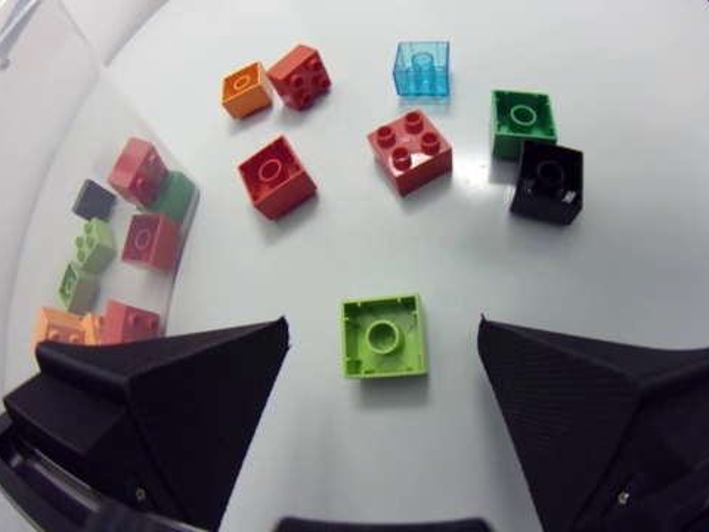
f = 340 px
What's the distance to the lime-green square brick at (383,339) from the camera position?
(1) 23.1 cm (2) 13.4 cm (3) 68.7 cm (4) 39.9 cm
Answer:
2
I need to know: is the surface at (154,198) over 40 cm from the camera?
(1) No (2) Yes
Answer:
1
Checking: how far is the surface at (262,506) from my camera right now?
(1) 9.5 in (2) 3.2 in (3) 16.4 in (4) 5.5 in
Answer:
4
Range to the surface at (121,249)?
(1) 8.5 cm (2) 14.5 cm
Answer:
2
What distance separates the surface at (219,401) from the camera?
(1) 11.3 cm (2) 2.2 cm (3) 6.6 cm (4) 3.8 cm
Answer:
3
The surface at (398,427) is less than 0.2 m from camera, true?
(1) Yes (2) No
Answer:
1
